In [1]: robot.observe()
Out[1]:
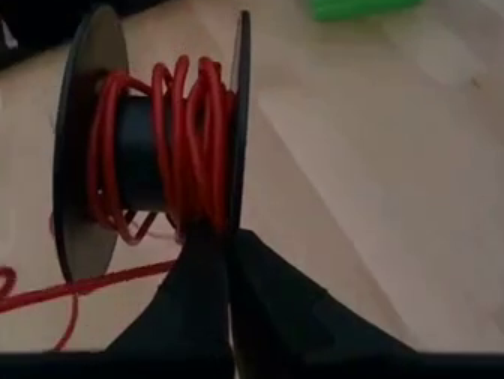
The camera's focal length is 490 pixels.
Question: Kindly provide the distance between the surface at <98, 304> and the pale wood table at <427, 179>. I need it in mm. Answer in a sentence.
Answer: The pale wood table at <427, 179> lies at a distance from the surface at <98, 304> of about 239 millimeters.

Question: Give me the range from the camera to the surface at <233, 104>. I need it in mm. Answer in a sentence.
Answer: The camera sees the surface at <233, 104> at a depth of 109 millimeters.

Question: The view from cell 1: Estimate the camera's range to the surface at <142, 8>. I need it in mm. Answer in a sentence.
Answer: Measured from the camera, the surface at <142, 8> is 496 millimeters away.

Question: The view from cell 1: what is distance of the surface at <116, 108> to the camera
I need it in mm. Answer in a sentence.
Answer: By my estimate, the surface at <116, 108> is 109 millimeters from the camera.

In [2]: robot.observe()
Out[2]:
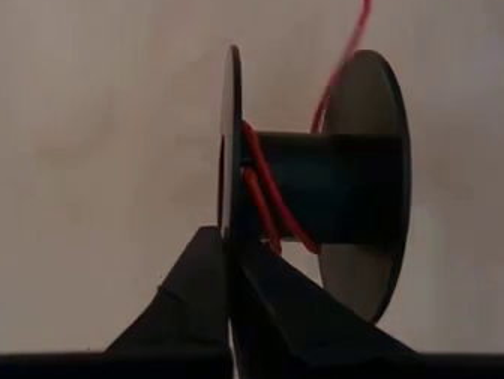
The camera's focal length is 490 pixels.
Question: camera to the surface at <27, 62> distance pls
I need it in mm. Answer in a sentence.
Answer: Seen from the camera, the surface at <27, 62> lies at a depth of 208 millimeters.

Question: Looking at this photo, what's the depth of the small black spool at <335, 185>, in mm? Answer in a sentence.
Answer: The depth at the small black spool at <335, 185> is 120 millimeters.

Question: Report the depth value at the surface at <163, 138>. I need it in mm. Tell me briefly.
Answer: The depth of the surface at <163, 138> is 210 millimeters.

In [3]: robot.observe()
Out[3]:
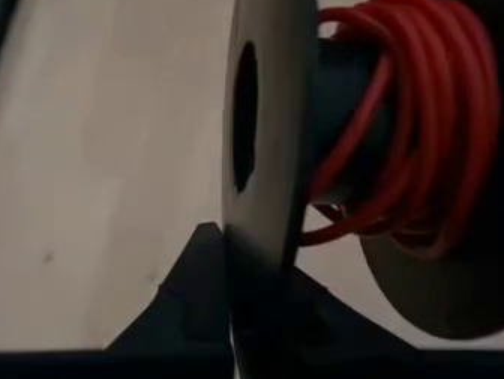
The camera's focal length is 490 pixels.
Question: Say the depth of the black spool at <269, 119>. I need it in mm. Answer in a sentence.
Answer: From the viewpoint of this photo, the black spool at <269, 119> is 81 millimeters away.

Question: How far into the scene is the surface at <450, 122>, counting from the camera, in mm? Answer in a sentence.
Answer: Along the camera's viewing axis, the surface at <450, 122> is 88 millimeters out.

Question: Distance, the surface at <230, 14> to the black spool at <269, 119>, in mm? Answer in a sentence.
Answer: The real-world distance between the surface at <230, 14> and the black spool at <269, 119> is approximately 277 millimeters.

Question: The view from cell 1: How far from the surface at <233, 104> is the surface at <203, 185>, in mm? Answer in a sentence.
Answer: From the surface at <203, 185> to the surface at <233, 104> it is 21 millimeters.

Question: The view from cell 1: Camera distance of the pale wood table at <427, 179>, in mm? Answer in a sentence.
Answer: The distance between the lens and the pale wood table at <427, 179> is 349 millimeters.

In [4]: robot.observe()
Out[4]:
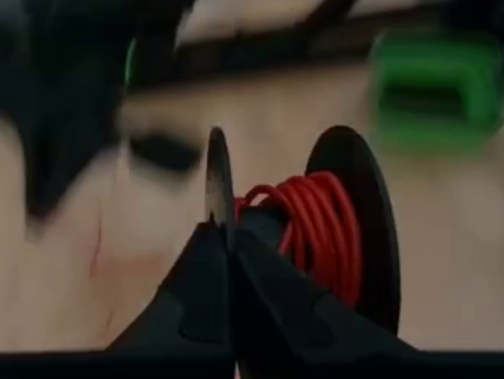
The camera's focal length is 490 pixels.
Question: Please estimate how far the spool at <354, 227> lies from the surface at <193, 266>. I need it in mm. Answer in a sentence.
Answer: The real-world distance between the spool at <354, 227> and the surface at <193, 266> is approximately 67 millimeters.

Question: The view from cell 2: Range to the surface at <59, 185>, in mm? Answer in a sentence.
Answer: From where the picture was taken, the surface at <59, 185> is about 219 millimeters away.

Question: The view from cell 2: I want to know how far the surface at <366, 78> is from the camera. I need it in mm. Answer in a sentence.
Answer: Along the camera's viewing axis, the surface at <366, 78> is 132 millimeters out.

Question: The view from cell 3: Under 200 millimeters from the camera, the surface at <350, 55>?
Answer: yes

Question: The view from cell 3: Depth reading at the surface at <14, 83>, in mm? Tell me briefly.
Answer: The surface at <14, 83> sits 342 millimeters from the camera.

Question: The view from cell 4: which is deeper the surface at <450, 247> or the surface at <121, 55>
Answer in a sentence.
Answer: Of the surface at <450, 247> and the surface at <121, 55>, the more distant from the viewpoint is the surface at <450, 247>.

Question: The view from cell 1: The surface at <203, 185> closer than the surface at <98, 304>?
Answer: yes

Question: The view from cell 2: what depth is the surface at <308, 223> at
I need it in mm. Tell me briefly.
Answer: The surface at <308, 223> sits 121 millimeters from the camera.

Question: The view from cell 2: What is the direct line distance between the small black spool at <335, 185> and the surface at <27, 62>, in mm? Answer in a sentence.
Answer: The Euclidean distance from the small black spool at <335, 185> to the surface at <27, 62> measures 161 millimeters.

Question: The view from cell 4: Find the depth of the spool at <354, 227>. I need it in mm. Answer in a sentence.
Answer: The distance between the lens and the spool at <354, 227> is 139 millimeters.

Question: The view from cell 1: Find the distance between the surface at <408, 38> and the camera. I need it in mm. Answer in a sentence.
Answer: The distance between the lens and the surface at <408, 38> is 426 millimeters.

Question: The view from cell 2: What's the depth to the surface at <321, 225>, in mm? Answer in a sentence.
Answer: From the lens, the surface at <321, 225> is about 121 millimeters away.

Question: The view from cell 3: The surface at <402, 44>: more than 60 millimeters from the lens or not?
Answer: yes

